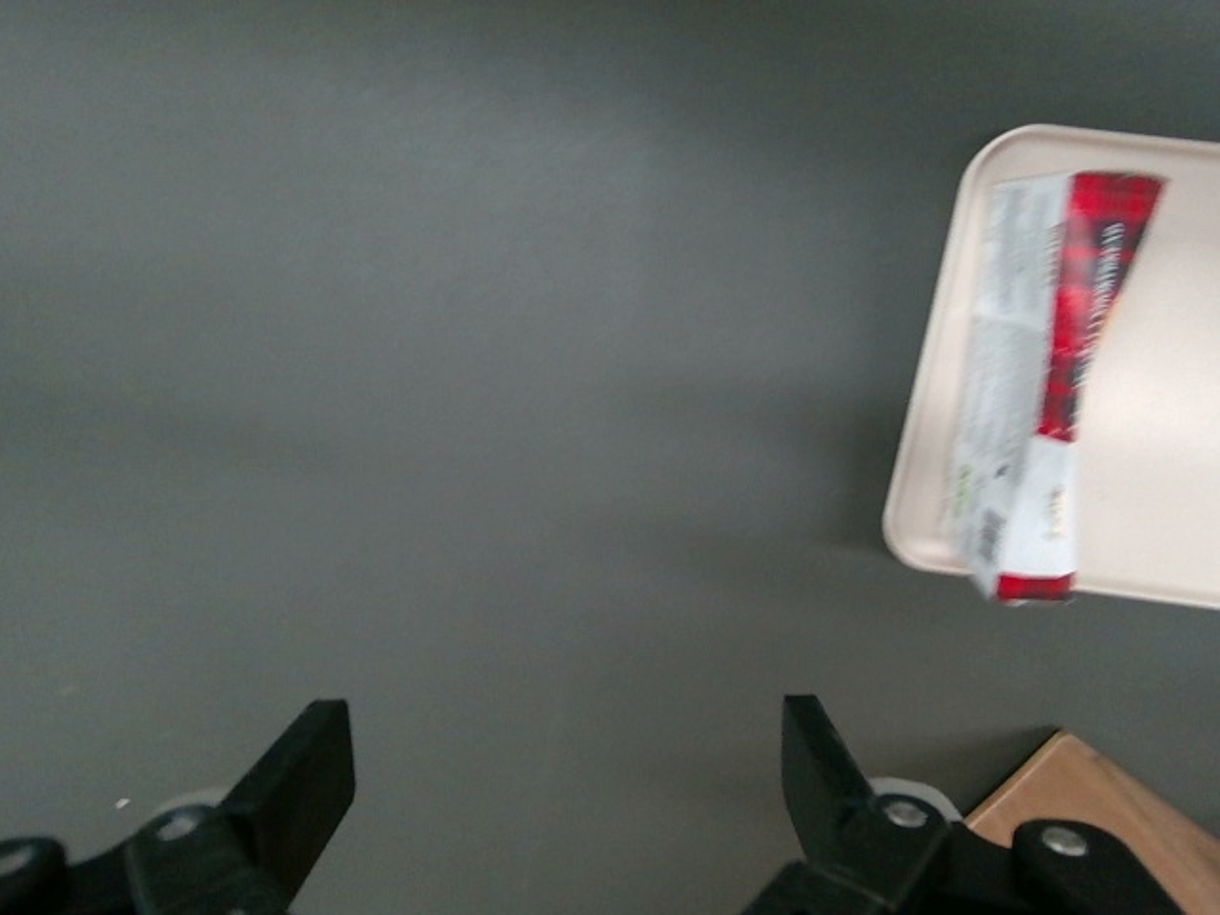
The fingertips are 32.2 centimeters off the work surface.
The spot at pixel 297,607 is 0.0 centimeters above the work surface.
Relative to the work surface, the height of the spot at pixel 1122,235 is 10.6 centimeters.
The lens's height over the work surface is 46.1 centimeters.
